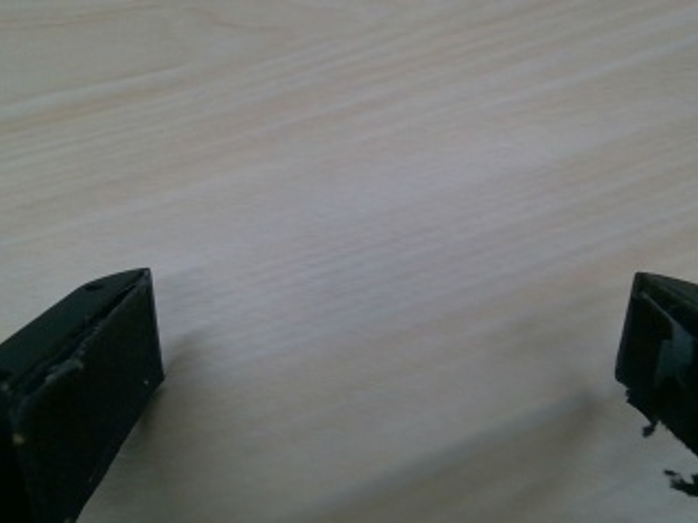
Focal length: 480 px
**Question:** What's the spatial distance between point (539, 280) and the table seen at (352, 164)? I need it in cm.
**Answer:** approximately 5.8 cm

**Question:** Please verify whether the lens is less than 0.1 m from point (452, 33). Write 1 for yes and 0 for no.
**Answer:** 0

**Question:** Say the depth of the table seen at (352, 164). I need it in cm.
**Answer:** approximately 13.1 cm

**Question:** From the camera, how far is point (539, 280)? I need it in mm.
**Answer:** approximately 117 mm

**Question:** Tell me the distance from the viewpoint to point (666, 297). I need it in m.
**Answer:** approximately 0.078 m

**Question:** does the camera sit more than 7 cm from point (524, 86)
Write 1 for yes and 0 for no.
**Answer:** 1

